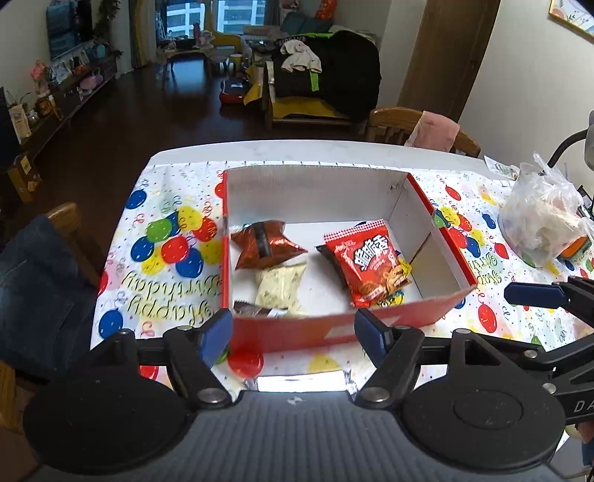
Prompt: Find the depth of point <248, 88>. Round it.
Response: Maybe 236 cm.

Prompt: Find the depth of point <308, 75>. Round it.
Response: Maybe 163 cm.

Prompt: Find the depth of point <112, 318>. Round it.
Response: Maybe 30 cm.

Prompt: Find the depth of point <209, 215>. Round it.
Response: Maybe 43 cm.

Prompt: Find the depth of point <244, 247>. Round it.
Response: Maybe 35 cm.

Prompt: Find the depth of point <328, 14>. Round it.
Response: Maybe 220 cm.

